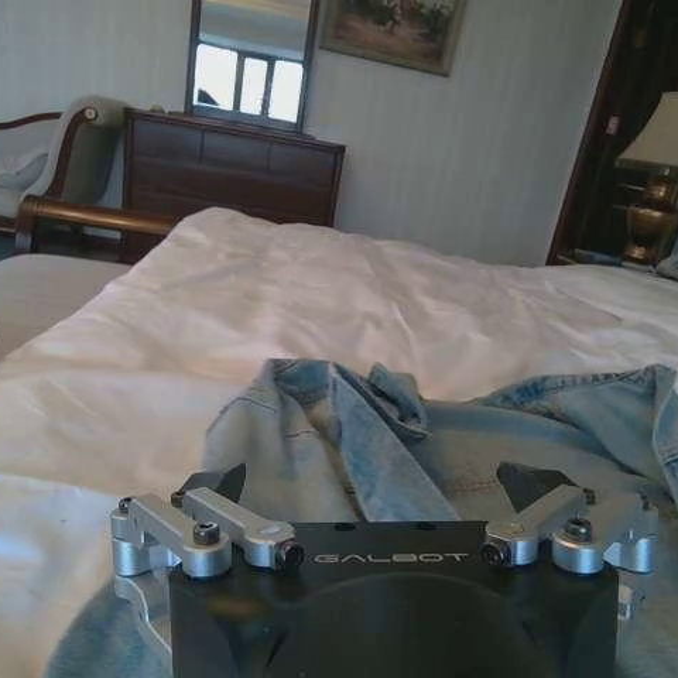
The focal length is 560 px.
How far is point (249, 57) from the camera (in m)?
3.277
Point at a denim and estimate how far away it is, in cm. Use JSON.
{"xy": [413, 465], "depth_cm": 32.7}
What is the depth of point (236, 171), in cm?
304.5
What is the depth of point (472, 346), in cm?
82.3
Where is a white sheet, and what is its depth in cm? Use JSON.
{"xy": [95, 415], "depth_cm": 44.0}
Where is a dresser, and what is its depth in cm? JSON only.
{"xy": [189, 165], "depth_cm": 300.5}
